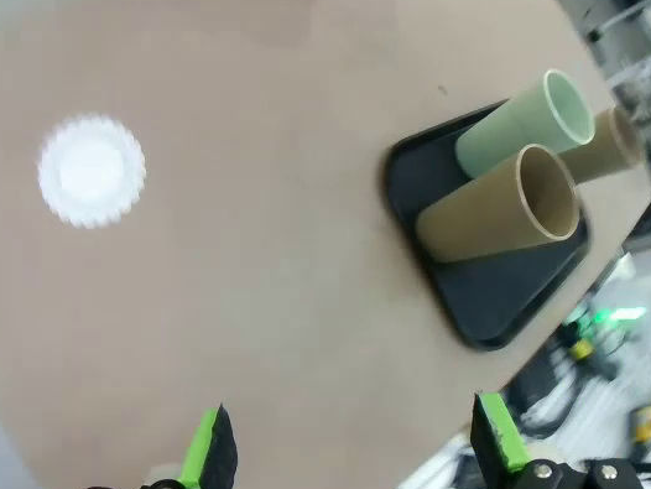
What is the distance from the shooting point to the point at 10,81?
326 mm

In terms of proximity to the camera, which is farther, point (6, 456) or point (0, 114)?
point (0, 114)

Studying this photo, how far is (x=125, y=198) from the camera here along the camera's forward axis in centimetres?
35.9

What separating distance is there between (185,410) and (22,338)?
149mm

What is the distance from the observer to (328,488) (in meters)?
0.376

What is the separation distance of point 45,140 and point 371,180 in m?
0.329

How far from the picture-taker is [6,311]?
0.974 ft

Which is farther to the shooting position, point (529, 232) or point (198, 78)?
point (198, 78)

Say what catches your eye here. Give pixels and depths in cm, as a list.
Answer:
- coaster (92, 171): 35.0 cm
- tan cup (500, 207): 35.4 cm

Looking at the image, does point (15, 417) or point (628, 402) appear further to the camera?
point (628, 402)

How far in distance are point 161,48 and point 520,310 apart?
511mm

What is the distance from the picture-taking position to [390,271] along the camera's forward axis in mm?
456

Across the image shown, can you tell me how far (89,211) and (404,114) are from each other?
0.363 meters

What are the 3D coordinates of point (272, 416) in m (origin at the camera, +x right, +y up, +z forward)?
(-0.047, -0.151, 0.373)

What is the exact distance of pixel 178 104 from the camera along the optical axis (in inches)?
15.64

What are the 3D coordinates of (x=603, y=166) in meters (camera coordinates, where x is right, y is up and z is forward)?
(0.351, 0.101, 0.486)

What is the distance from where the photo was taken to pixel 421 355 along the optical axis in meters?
0.450

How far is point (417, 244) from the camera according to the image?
46.6 cm
